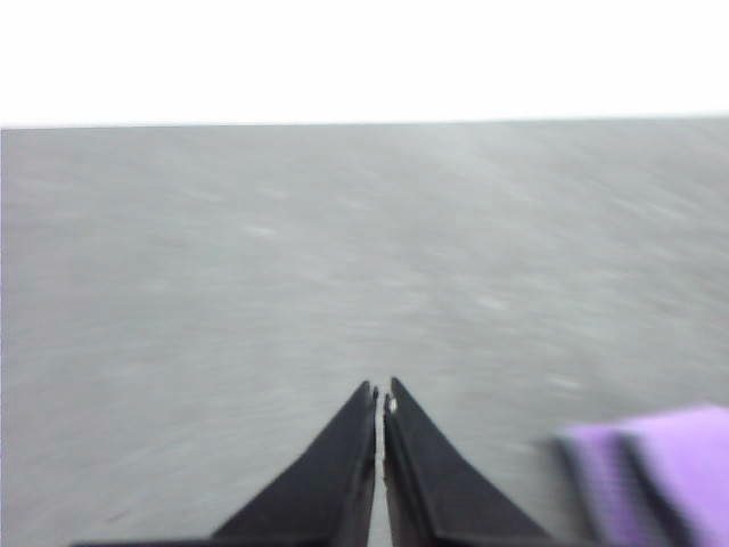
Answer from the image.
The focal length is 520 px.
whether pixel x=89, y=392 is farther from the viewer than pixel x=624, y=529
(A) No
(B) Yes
(B)
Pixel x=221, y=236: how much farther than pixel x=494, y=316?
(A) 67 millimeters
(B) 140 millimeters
(A)
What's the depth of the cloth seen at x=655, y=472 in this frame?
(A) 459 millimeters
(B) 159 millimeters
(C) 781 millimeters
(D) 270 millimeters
(D)
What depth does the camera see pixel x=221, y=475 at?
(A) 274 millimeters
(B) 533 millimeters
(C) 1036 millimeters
(A)
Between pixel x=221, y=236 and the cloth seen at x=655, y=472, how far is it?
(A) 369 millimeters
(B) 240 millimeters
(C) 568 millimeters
(A)
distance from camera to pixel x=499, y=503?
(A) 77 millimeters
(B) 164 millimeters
(A)
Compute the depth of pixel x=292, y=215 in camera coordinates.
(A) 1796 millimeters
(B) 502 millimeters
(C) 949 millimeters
(B)
